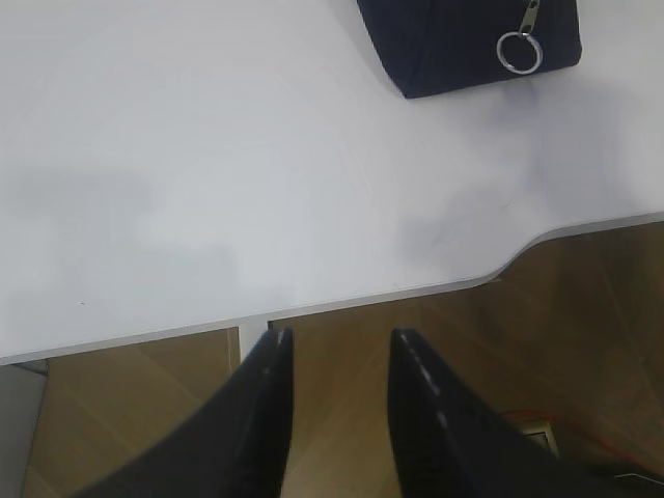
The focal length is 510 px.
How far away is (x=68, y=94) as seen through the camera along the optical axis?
0.422 metres

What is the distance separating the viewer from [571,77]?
1.288 ft

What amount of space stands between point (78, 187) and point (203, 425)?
35.3 centimetres

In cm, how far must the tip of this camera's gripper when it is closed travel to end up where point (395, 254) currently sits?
22.4

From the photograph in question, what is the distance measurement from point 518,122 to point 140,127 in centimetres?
28.8

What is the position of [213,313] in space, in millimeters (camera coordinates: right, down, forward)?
(-77, 53, 331)

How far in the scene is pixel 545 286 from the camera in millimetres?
1120

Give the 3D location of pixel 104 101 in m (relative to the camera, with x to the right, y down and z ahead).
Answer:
(-0.185, -0.106, 0.416)

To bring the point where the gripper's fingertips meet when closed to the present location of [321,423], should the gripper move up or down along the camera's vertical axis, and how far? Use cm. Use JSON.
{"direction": "down", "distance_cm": 35.7}

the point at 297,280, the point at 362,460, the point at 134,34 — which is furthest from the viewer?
the point at 362,460

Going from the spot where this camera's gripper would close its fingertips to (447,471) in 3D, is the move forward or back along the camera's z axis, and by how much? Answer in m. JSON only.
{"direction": "back", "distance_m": 0.051}

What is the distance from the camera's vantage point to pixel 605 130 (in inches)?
14.56

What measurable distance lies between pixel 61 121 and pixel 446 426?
422 millimetres

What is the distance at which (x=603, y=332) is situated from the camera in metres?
1.076

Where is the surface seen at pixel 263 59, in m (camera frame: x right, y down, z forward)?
(-0.057, -0.143, 0.424)

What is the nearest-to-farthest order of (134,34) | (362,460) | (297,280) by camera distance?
(297,280) → (134,34) → (362,460)

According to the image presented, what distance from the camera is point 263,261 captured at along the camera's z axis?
34.4 cm

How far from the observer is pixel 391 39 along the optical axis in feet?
1.235

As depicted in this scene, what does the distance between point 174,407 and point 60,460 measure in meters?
0.246

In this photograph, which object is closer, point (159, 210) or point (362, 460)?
point (159, 210)

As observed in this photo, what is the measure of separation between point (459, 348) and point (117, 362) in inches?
28.78

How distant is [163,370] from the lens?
1.097m

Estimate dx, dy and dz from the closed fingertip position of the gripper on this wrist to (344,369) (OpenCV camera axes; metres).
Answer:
(0.024, 0.256, 0.964)

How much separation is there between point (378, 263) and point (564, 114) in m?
0.181

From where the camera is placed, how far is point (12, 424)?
1009 millimetres

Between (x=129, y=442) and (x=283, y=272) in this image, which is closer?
(x=283, y=272)

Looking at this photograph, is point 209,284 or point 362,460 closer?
point 209,284
